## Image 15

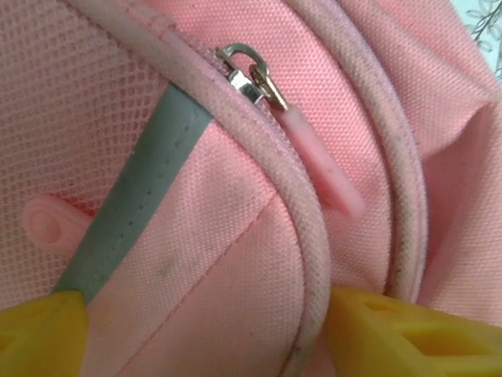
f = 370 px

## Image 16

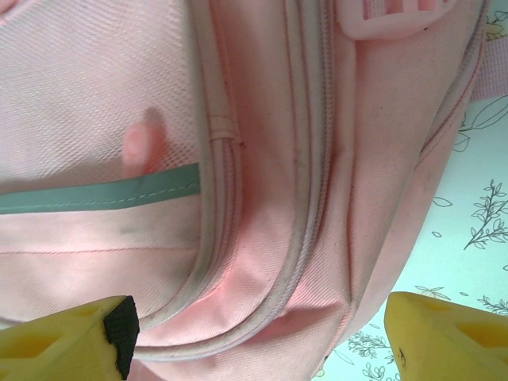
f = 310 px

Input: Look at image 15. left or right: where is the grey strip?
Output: left
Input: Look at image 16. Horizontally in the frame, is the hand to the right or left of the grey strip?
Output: right
